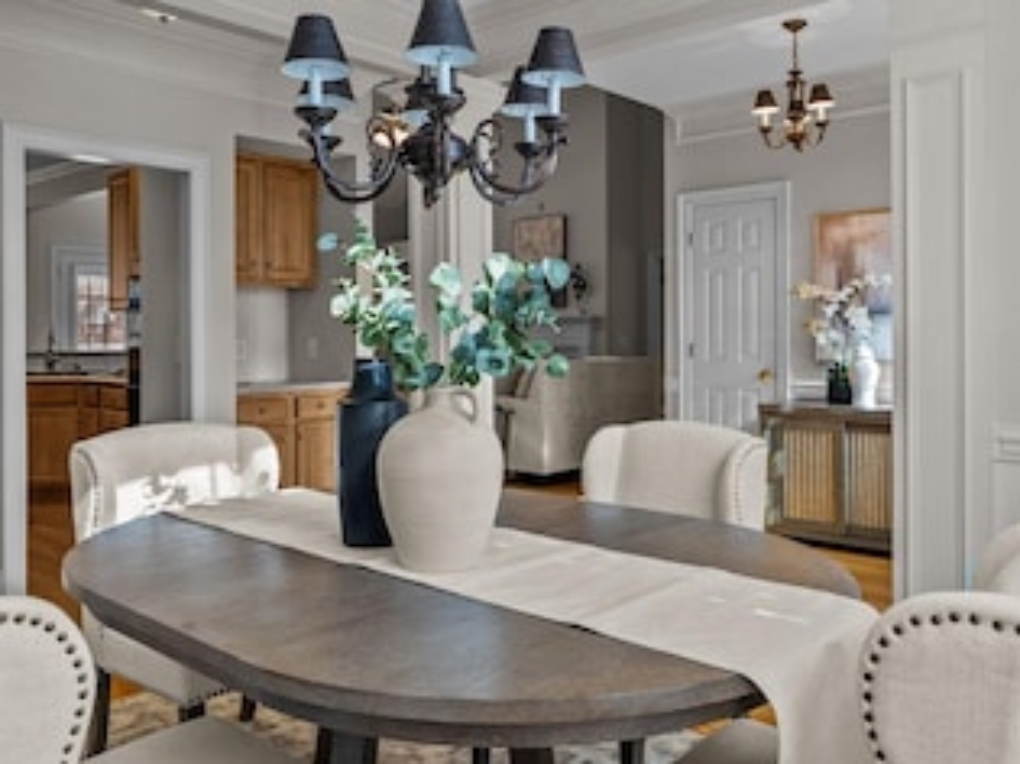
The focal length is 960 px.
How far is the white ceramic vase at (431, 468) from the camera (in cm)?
176.7
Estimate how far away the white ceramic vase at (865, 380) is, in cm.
542.0
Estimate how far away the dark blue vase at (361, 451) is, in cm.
196.8
